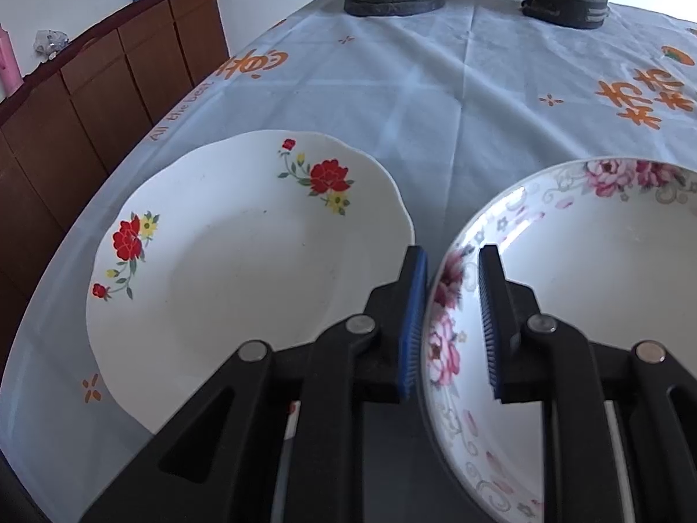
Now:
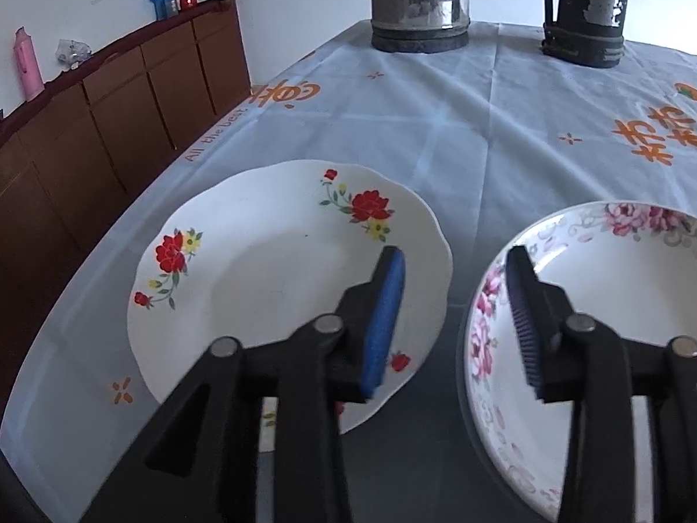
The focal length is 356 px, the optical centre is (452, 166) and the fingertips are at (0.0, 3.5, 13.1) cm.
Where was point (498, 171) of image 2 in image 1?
[472, 136]
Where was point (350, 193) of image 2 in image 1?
[309, 163]
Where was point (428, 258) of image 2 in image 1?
[389, 233]
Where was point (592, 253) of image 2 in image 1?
[572, 220]
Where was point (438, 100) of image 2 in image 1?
[411, 62]
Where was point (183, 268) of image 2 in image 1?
[140, 254]
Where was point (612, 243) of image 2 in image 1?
[596, 206]
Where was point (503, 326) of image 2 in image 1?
[474, 317]
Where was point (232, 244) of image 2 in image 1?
[191, 226]
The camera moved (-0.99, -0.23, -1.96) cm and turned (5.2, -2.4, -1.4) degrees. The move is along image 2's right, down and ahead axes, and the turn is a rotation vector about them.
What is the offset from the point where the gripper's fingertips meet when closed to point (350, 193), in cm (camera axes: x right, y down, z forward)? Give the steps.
In image 1: (309, 163)
Lens distortion: too large to triangulate
Estimated depth ≈ 21.1 cm
Right of the camera ≈ -6.2 cm
Down from the camera ≈ 1.6 cm
Offset = (right, down, depth) - fingertips = (-6.2, 1.6, 21.1) - (0.0, 3.5, 13.1) = (-6.2, -1.9, 8.0) cm
Would closing now pinch that exact spot? no
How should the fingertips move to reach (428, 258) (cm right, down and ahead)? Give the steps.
In image 1: (389, 233)
Lens distortion: small
Corrected for the turn = (389, 233) rotated by (-5.2, 2.4, 1.4) degrees = (401, 265)
Disparity in x = 401 - 428 = -27 px
Pixels from centre = 401 - 452 = -51 px
Depth = (focal length · move right - pixels from centre · move ahead) / disparity = (356 · (-0.99) - (-51) · (-1.96)) / (-27) = (-352.44 - 99.96) / (-27) = -452.4 / (-27) = 16.8 cm
Right of the camera = (x - centre x) · depth / focal length = (428 - 452) · 16.8 / 356 = -1.1 cm
Down from the camera = (y - centre y) · depth / focal length = (258 - 166) · 16.8 / 356 = 4.3 cm
Offset = (right, down, depth) - fingertips = (-1.1, 4.3, 16.8) - (0.0, 3.5, 13.1) = (-1.1, 0.8, 3.7) cm
Would closing now pinch that exact spot? no
